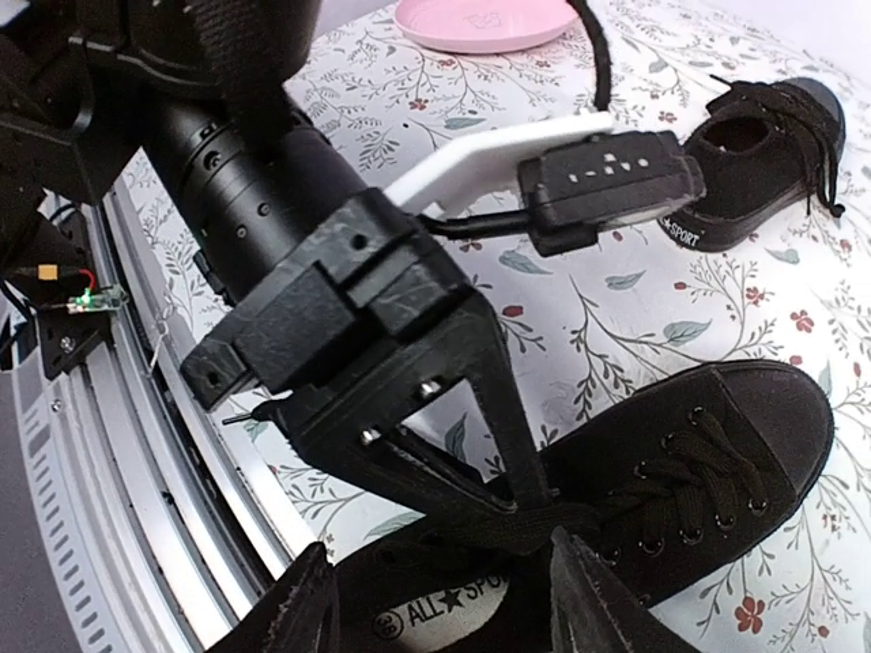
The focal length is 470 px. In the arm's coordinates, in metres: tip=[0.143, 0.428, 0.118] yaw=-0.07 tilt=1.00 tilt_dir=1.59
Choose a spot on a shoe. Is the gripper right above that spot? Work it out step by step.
Shoe: pixel (766, 150)
Going straight down, the gripper lands at: (473, 569)
Offset right in the image ≈ 0.198 m
Offset up in the image ≈ 0.201 m
Image right, in the arm's axes = (cos(yaw), sin(yaw)) = (cos(-0.07), sin(-0.07)) = (0.998, -0.070)
Image up, in the arm's axes = (-sin(yaw), cos(yaw)) = (0.070, 0.998)
Move = offset right * image right + offset up * image up = 0.198 * (0.998, -0.070) + 0.201 * (0.070, 0.998) = (0.212, 0.187) m
New position = tip + move = (0.143, 0.428) + (0.212, 0.187) = (0.355, 0.615) m
Length of the move = sqrt(0.212^2 + 0.187^2) = 0.283 m
Lined up (within 0.02 m)? 0.283 >= 0.02, so no
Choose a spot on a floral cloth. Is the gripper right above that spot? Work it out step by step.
Floral cloth: pixel (603, 320)
Going straight down, the gripper lands at: (473, 569)
Offset right in the image ≈ 0.074 m
Offset up in the image ≈ 0.121 m
Image right, in the arm's axes = (cos(yaw), sin(yaw)) = (cos(-0.07), sin(-0.07)) = (0.998, -0.070)
Image up, in the arm's axes = (-sin(yaw), cos(yaw)) = (0.070, 0.998)
Move = offset right * image right + offset up * image up = 0.074 * (0.998, -0.070) + 0.121 * (0.070, 0.998) = (0.082, 0.116) m
New position = tip + move = (0.143, 0.428) + (0.082, 0.116) = (0.225, 0.544) m
Length of the move = sqrt(0.082^2 + 0.116^2) = 0.142 m
Lined up (within 0.02 m)? 0.142 >= 0.02, so no
